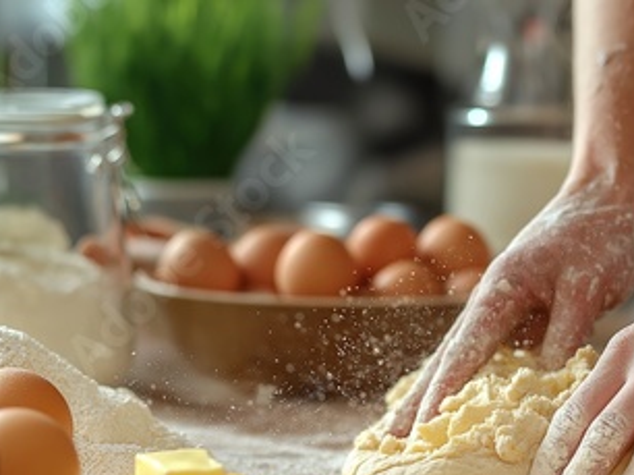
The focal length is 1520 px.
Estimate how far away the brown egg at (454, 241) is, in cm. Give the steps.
Endpoints: (416, 248), (490, 248)
Actual size: about 10.5 cm
Apparent size = 490 - 416 = 74 px
Depth = focal length * actual size / apparent size = 1520 * 10.5 / 74 = 215.7 cm
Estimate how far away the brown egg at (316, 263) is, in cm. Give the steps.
Endpoints: (273, 271), (357, 271)
Actual size: about 11.5 cm
Apparent size = 357 - 273 = 84 px
Depth = focal length * actual size / apparent size = 1520 * 11.5 / 84 = 208.1 cm
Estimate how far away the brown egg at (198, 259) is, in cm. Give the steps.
Endpoints: (155, 268), (239, 268)
Actual size: about 11.9 cm
Apparent size = 239 - 155 = 84 px
Depth = focal length * actual size / apparent size = 1520 * 11.9 / 84 = 215.3 cm
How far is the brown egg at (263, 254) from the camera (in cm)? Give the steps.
Endpoints: (269, 224), (269, 292)
Actual size: about 10.0 cm
Apparent size = 292 - 224 = 68 px
Depth = focal length * actual size / apparent size = 1520 * 10.0 / 68 = 223.5 cm
